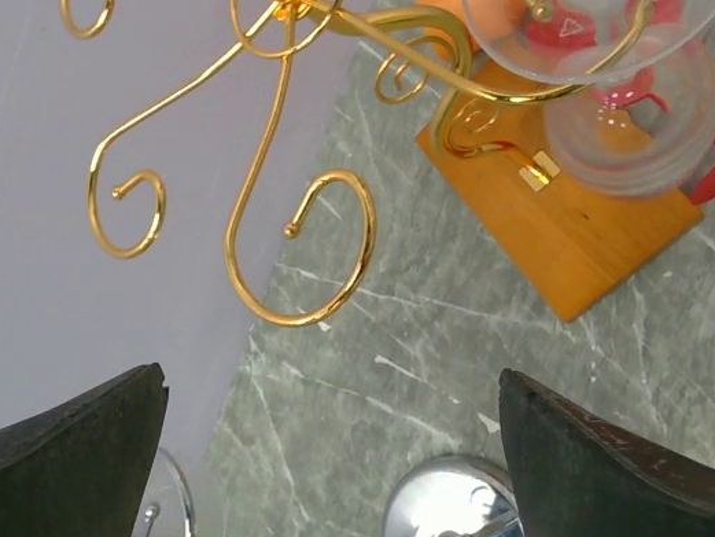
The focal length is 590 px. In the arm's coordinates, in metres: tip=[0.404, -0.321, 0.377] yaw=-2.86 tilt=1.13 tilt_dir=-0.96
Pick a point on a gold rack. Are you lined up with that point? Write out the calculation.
Gold rack: at (299, 4)
Going straight down, the gripper lands at: (612, 392)
Gap right in the picture ≈ -0.044 m
Gap up in the picture ≈ 0.141 m
Picture right, in the arm's axes = (cos(yaw), sin(yaw)) = (cos(-2.86), sin(-2.86)) = (-0.961, -0.278)
Picture up, in the arm's axes = (-sin(yaw), cos(yaw)) = (0.278, -0.961)
Move = gap right × picture right + gap up × picture up = -0.044 × (-0.961, -0.278) + 0.141 × (0.278, -0.961) = (0.081, -0.123) m
Goal = tip + move = (0.404, -0.321) + (0.081, -0.123) = (0.485, -0.444) m
Length of the move = √(0.081² + (-0.123)²) = 0.147 m
Lined up (within 0.02 m)? 0.147 ≥ 0.02, so no
